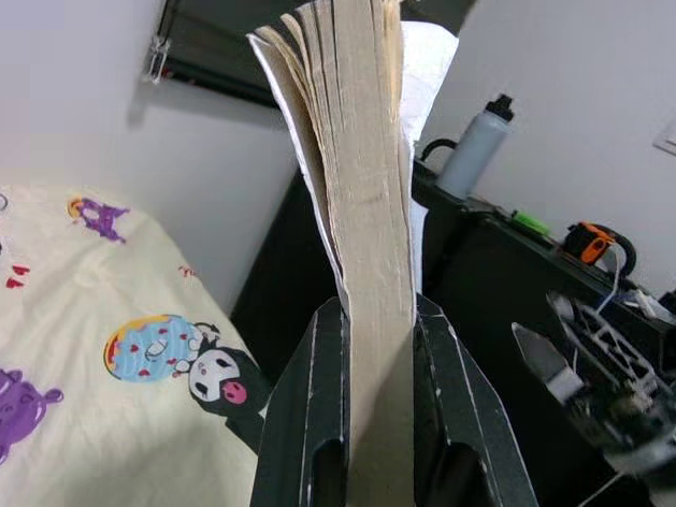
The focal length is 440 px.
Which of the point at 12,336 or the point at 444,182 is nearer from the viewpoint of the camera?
the point at 12,336

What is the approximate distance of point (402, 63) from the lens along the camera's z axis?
0.376 feet

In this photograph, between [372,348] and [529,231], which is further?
[529,231]

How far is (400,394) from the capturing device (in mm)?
84

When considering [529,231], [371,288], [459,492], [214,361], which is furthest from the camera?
[529,231]

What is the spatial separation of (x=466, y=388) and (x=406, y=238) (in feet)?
0.119

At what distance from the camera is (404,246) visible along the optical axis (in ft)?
0.315

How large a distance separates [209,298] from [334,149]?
0.825 metres

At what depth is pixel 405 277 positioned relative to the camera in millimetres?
94

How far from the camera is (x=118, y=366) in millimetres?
626

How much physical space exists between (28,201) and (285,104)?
89.1 cm

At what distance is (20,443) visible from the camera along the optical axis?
0.485m

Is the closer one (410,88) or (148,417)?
(410,88)

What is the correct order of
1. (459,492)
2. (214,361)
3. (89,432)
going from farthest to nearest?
(214,361), (89,432), (459,492)

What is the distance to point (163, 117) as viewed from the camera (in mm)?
934

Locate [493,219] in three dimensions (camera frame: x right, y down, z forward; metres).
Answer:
(0.367, -0.080, 1.027)

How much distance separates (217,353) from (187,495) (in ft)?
0.811

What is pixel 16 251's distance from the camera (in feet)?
2.353

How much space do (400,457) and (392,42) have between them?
97mm

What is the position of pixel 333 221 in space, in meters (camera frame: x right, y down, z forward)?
(-0.001, -0.007, 0.100)

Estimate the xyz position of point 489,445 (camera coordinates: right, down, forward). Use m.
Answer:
(0.022, 0.028, 0.065)

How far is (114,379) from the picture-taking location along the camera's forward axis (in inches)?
23.89

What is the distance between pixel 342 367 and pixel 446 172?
1144 millimetres
